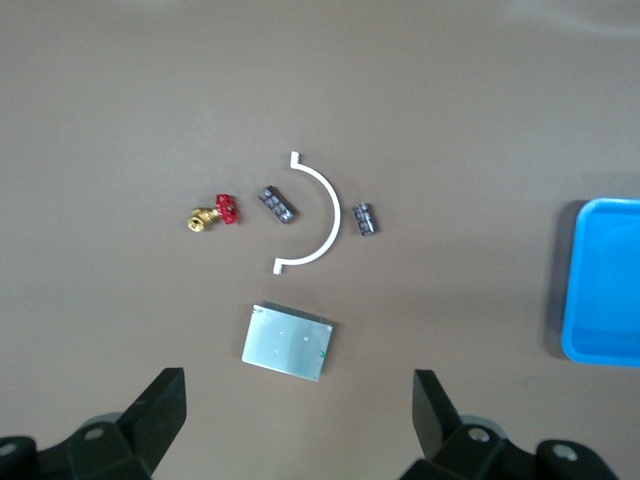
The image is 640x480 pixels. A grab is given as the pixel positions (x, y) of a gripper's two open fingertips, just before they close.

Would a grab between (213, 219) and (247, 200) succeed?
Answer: Yes

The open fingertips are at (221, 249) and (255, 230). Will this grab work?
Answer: No

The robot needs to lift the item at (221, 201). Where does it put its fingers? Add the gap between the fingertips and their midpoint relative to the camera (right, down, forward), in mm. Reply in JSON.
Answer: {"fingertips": [[212, 217], [246, 199]], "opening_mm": 65, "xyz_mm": [-153, -58, 632]}

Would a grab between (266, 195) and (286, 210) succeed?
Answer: No

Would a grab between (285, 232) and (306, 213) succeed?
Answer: No

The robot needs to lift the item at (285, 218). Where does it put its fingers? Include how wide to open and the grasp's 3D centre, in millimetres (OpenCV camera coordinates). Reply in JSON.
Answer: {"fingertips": [[268, 214], [289, 194]], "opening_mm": 46, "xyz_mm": [-73, -65, 634]}

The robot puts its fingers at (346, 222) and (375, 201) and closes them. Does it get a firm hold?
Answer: Yes

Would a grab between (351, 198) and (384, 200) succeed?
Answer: No

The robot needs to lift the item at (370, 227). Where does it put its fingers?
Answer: [[350, 225], [378, 213]]

